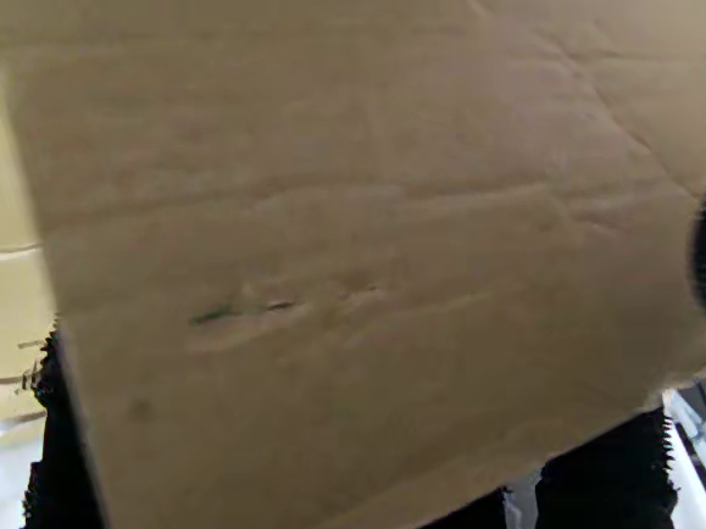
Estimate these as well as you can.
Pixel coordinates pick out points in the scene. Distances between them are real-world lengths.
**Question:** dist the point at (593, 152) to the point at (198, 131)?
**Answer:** 61 mm

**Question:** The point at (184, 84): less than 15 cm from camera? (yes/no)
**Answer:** Yes

